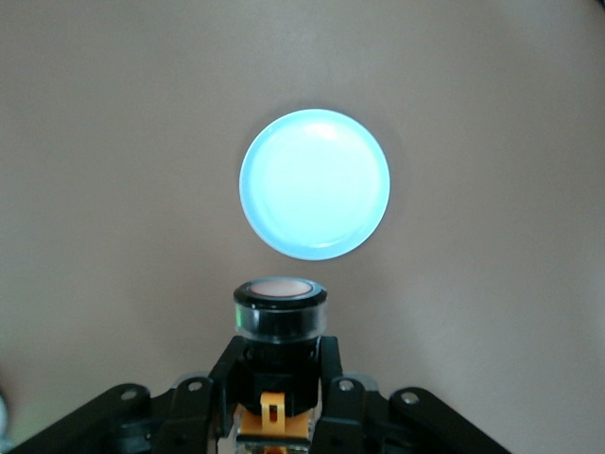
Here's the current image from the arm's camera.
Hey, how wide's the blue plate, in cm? roughly 18.7 cm
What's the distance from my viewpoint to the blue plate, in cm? Looks like 46.8 cm.
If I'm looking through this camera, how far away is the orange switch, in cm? Looks like 13.2 cm.
